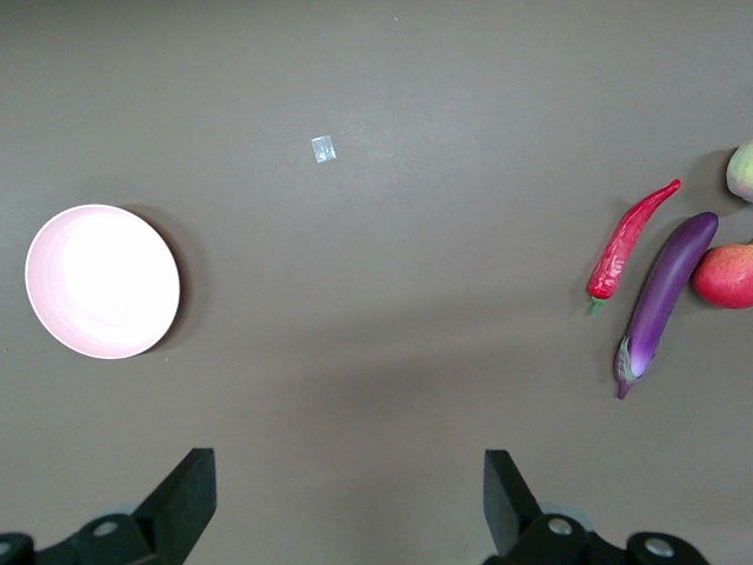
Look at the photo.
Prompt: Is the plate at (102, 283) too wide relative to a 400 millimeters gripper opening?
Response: no

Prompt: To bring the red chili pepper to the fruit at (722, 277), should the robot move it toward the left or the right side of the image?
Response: right

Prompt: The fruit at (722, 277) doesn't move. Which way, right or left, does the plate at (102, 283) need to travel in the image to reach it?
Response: right

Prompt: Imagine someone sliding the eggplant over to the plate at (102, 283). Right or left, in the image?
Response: left

